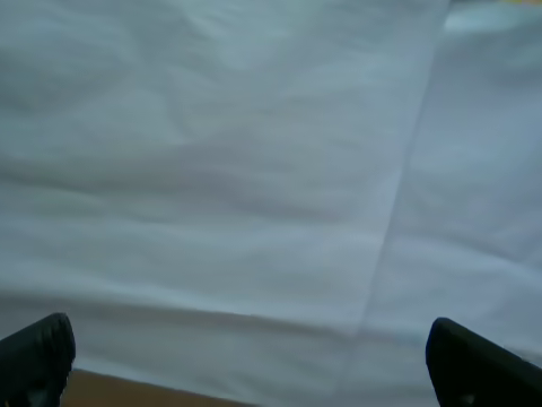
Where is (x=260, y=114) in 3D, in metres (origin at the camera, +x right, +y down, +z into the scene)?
(-0.011, -0.088, 0.364)

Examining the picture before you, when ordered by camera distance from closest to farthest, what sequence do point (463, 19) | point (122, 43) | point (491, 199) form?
point (122, 43) → point (463, 19) → point (491, 199)

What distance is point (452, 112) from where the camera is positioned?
397 millimetres

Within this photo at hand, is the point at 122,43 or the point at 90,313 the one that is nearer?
the point at 122,43

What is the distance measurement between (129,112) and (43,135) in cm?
8.5

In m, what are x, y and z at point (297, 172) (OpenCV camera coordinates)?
(0.026, -0.032, 0.378)

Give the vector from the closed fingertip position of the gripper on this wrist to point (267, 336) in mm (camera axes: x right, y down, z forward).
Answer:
(2, 109, 305)

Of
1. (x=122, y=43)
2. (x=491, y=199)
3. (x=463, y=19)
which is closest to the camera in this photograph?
(x=122, y=43)

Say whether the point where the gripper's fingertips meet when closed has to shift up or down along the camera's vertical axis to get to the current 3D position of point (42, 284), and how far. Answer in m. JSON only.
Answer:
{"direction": "down", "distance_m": 0.045}

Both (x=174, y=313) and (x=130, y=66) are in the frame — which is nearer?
(x=130, y=66)

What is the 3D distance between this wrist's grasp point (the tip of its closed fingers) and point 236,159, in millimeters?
281

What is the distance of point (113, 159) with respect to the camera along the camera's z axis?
34.5 centimetres

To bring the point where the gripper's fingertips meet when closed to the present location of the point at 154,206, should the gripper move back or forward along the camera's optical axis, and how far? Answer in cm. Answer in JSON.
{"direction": "forward", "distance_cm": 26.1}

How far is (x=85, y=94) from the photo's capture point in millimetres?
335

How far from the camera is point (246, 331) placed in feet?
1.30

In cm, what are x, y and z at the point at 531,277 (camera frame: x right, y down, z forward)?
(29.2, 8.3, 43.2)

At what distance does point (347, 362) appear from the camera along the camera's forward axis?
0.42 metres

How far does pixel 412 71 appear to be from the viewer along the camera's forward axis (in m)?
0.39

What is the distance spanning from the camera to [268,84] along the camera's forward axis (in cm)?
36.2

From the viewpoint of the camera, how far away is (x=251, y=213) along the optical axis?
1.232 ft

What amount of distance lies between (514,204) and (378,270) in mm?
166

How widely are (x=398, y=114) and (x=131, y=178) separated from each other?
0.912 ft

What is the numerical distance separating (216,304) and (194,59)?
0.815 ft

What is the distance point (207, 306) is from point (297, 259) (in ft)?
0.35

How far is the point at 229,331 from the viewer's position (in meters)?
0.39

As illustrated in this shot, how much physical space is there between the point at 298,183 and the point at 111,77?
8.27 inches

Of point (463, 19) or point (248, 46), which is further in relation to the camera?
point (463, 19)
